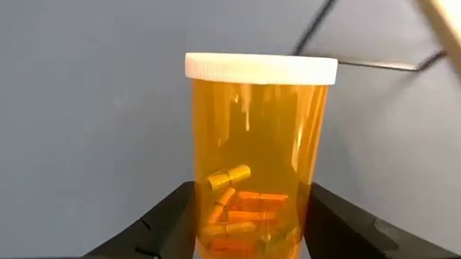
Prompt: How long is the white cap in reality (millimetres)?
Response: 41 mm, roughly.

